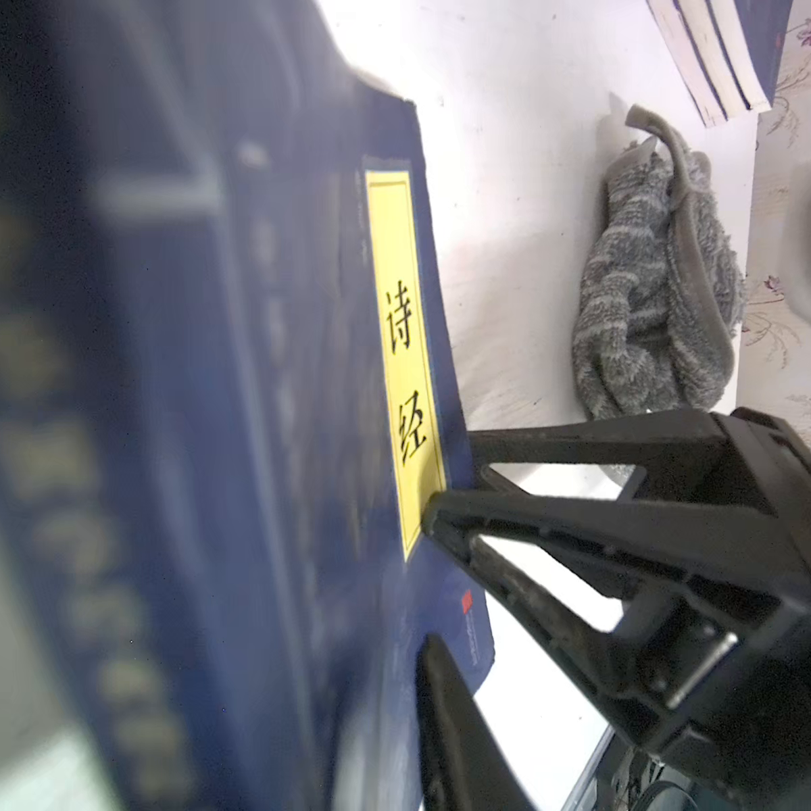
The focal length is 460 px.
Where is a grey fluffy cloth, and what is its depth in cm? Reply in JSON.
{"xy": [659, 311], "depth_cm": 21.2}
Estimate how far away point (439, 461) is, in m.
0.147
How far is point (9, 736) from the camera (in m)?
0.085
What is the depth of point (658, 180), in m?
0.200
